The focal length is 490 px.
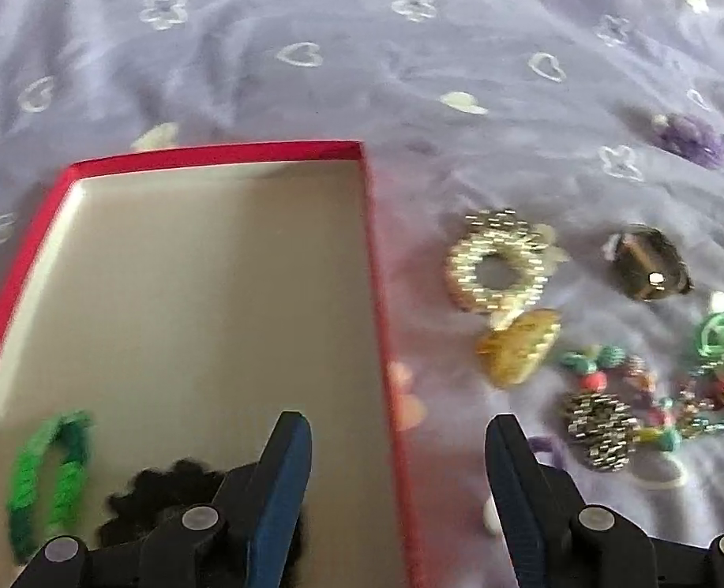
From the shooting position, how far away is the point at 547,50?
0.442m

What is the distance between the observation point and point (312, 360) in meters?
0.235

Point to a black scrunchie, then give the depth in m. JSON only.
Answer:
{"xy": [159, 494], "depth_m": 0.174}

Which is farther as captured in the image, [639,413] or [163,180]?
[163,180]

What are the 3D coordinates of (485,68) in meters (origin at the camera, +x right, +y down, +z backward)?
(0.112, -0.213, -0.413)

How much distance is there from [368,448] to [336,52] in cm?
33.4

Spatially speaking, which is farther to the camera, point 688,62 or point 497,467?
point 688,62

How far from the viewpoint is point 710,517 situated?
17.6 centimetres

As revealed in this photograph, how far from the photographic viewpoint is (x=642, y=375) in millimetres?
233

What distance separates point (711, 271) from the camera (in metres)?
0.292

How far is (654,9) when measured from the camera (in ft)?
1.416

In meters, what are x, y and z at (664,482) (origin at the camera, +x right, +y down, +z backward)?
(0.147, 0.093, -0.193)

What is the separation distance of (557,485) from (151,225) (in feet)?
0.921

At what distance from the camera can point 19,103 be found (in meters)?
0.331

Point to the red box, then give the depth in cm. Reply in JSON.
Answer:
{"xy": [373, 289], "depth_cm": 23.8}

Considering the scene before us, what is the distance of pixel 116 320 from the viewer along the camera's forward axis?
0.245 meters

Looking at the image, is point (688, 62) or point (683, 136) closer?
point (683, 136)

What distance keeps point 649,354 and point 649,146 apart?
239mm

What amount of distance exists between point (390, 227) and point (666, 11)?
479 mm

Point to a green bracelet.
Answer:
(52, 481)
